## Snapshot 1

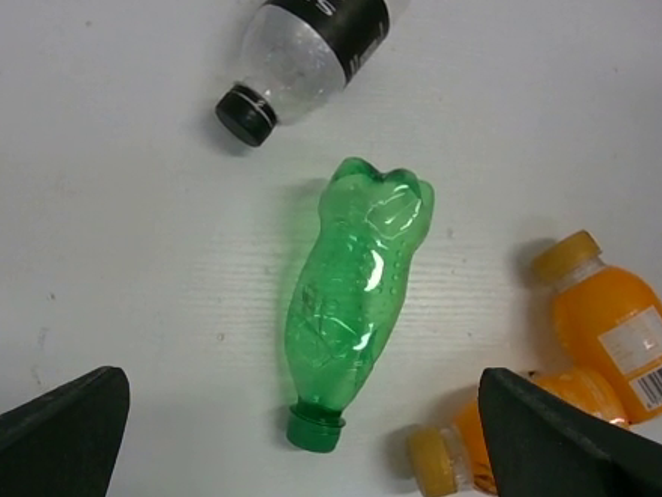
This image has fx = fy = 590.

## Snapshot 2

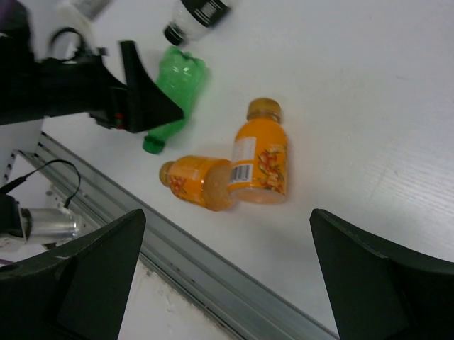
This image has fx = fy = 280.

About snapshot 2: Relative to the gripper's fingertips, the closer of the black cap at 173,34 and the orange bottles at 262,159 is the orange bottles.
